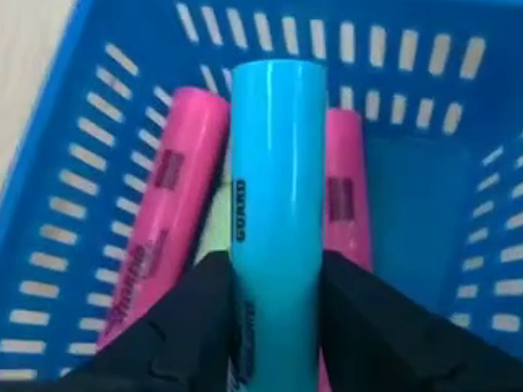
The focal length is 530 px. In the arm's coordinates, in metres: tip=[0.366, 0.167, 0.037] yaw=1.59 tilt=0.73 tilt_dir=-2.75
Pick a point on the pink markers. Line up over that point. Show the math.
Pink markers: pixel (161, 214)
Going straight down, the gripper lands at: (277, 278)
Gap right in the picture ~ -0.038 m
Gap up in the picture ~ 0.022 m
Picture right, in the arm's axes = (cos(yaw), sin(yaw)) = (cos(1.59), sin(1.59)) = (-0.019, 1.000)
Picture up, in the arm's axes = (-sin(yaw), cos(yaw)) = (-1.000, -0.019)
Move = gap right * picture right + gap up * picture up = -0.038 * (-0.019, 1.000) + 0.022 * (-1.000, -0.019) = (-0.021, -0.038) m
Target = tip + move = (0.366, 0.167) + (-0.021, -0.038) = (0.345, 0.129) m
Length of the move = sqrt((-0.021)**2 + (-0.038)**2) = 0.043 m
Lined up before the move (within 0.02 m)? 0.043 >= 0.02, so no
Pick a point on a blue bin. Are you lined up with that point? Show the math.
Blue bin: pixel (517, 101)
Going straight down, the gripper lands at: (277, 278)
Gap right in the picture ~ 0.054 m
Gap up in the picture ~ 0.039 m
Picture right, in the arm's axes = (cos(yaw), sin(yaw)) = (cos(1.59), sin(1.59)) = (-0.019, 1.000)
Picture up, in the arm's axes = (-sin(yaw), cos(yaw)) = (-1.000, -0.019)
Move = gap right * picture right + gap up * picture up = 0.054 * (-0.019, 1.000) + 0.039 * (-1.000, -0.019) = (-0.040, 0.053) m
Target = tip + move = (0.366, 0.167) + (-0.040, 0.053) = (0.326, 0.220) m
Length of the move = sqrt((-0.040)**2 + 0.053**2) = 0.066 m
Lined up (within 0.02 m)? 0.066 >= 0.02, so no
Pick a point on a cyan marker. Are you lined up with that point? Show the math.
Cyan marker: pixel (272, 214)
Going straight down, the gripper lands at: (277, 278)
Gap right in the picture ~ 0.005 m
Gap up in the picture ~ 0.007 m
Picture right, in the arm's axes = (cos(yaw), sin(yaw)) = (cos(1.59), sin(1.59)) = (-0.019, 1.000)
Picture up, in the arm's axes = (-sin(yaw), cos(yaw)) = (-1.000, -0.019)
Move = gap right * picture right + gap up * picture up = 0.005 * (-0.019, 1.000) + 0.007 * (-1.000, -0.019) = (-0.007, 0.005) m
Target = tip + move = (0.366, 0.167) + (-0.007, 0.005) = (0.359, 0.172) m
Length of the move = sqrt((-0.007)**2 + 0.005**2) = 0.009 m
Lined up (within 0.02 m)? 0.009 < 0.02, so yes
